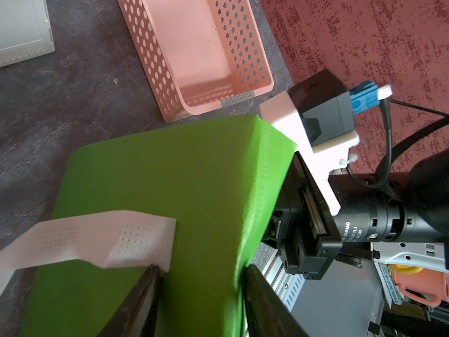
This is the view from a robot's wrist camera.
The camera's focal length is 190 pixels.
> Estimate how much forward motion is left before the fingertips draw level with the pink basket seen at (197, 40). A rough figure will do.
14 in along the approach axis.
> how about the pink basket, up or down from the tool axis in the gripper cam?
Head up to aim at the pink basket.
